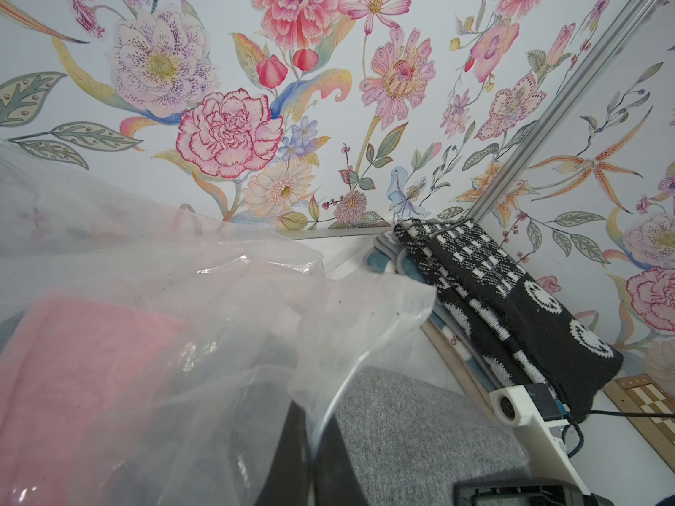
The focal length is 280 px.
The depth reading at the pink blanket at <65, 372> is 22.7 centimeters.
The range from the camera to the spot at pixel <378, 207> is 70.1 centimeters.
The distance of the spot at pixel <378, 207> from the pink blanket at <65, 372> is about 61.2 centimeters.
